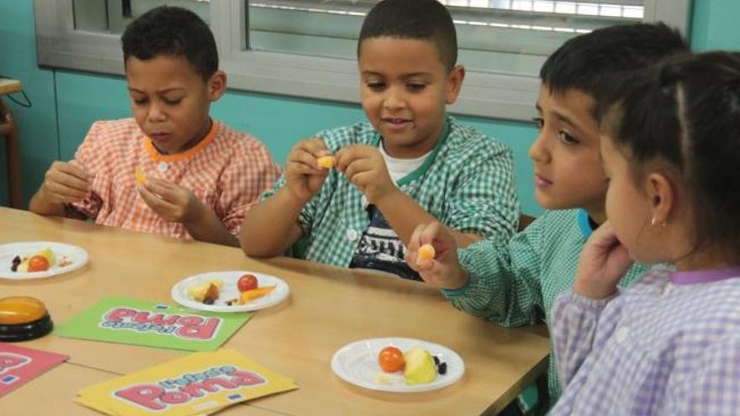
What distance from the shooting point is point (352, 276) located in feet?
6.05

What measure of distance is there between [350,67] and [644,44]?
174cm

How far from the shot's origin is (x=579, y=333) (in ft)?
4.33

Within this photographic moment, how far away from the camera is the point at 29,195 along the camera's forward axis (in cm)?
382

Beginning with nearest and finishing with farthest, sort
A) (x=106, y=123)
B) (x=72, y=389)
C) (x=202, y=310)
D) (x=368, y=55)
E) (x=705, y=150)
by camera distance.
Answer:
(x=705, y=150) < (x=72, y=389) < (x=202, y=310) < (x=368, y=55) < (x=106, y=123)

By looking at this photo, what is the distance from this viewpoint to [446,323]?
1618 mm

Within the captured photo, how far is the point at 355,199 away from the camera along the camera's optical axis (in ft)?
6.82

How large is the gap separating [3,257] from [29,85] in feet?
6.37

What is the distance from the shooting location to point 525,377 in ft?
4.71

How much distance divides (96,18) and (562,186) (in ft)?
8.63

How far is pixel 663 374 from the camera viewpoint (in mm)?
1079

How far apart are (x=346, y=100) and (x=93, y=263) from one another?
1373mm

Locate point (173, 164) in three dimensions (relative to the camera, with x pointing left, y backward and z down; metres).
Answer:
(0.45, -2.33, -0.10)

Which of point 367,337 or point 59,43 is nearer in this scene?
point 367,337

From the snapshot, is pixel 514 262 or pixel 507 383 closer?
pixel 507 383

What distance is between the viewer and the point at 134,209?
2.35 m

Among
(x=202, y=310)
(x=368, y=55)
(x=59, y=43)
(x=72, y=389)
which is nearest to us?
(x=72, y=389)

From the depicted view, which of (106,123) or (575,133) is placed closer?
(575,133)

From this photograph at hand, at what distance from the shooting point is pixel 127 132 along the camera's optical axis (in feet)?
7.97

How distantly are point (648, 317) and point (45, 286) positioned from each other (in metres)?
1.08

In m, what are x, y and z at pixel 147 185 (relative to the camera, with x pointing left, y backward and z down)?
(0.46, -2.07, -0.05)

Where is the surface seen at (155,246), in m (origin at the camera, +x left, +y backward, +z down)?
(0.43, -2.00, 0.08)

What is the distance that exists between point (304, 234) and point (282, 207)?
173mm
